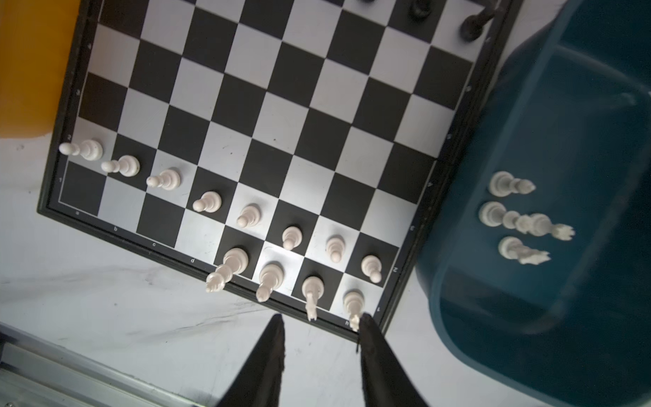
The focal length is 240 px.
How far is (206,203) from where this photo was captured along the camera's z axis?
17.8 cm

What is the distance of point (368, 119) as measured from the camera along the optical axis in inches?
7.20

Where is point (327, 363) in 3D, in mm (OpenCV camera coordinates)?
(1, 145, 237)

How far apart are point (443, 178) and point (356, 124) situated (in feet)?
0.26

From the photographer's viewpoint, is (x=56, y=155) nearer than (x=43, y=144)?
Yes

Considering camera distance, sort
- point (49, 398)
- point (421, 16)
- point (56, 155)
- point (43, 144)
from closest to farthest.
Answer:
1. point (421, 16)
2. point (56, 155)
3. point (43, 144)
4. point (49, 398)

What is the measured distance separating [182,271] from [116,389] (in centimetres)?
16.3

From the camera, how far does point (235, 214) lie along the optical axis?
0.640ft

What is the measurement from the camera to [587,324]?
0.20 metres

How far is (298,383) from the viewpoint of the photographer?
241mm

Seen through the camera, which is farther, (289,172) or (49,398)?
(49,398)

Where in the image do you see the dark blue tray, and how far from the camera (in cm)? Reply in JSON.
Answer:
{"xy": [576, 340], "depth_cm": 20.4}

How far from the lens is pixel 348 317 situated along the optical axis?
208 mm

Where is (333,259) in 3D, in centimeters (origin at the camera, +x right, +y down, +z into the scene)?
(0.5, 3.8, 17.5)

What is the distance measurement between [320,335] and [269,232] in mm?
110

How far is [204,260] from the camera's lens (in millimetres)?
202

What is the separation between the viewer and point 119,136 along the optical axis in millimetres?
188

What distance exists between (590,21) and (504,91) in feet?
0.27
